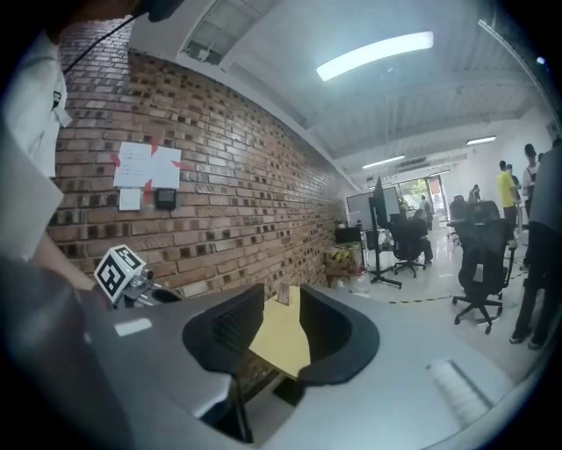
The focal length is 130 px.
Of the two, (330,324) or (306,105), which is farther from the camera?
(306,105)

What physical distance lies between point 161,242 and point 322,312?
65.7 cm

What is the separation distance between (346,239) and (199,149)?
2.202 metres

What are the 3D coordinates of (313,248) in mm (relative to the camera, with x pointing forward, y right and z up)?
(1479, 377, -319)

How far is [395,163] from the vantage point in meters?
3.484

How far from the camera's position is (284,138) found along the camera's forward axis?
1373mm

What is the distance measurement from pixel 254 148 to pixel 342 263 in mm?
1557

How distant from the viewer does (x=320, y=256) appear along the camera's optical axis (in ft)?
5.246

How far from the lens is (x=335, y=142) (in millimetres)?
2734

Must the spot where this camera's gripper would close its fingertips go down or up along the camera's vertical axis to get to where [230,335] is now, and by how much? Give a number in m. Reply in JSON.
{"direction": "down", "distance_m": 0.017}

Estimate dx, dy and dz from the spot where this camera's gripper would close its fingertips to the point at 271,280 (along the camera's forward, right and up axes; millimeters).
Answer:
(803, -59, -383)

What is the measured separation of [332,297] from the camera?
3.17 inches

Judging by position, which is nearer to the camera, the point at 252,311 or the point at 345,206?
the point at 252,311

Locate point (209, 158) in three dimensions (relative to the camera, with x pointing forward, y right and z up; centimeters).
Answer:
(67.7, -41.4, 35.8)

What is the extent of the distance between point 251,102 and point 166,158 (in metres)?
1.032

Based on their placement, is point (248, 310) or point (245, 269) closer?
point (248, 310)

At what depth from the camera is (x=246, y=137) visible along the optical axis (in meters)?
0.922

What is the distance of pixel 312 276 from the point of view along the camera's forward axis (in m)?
1.365

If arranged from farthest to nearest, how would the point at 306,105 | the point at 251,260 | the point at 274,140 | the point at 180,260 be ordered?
the point at 306,105 > the point at 274,140 > the point at 251,260 > the point at 180,260

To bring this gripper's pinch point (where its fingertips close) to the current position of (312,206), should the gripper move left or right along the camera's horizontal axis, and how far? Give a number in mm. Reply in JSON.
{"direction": "right", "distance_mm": 393}

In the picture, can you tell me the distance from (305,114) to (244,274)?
2.391 metres

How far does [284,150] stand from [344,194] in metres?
2.660

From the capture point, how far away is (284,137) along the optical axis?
1.367 metres

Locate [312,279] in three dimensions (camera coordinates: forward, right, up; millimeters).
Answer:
(1353, 339, -647)

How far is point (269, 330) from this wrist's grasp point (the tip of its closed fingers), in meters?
0.648

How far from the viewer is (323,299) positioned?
0.081 m

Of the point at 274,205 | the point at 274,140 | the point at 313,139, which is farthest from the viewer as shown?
the point at 313,139
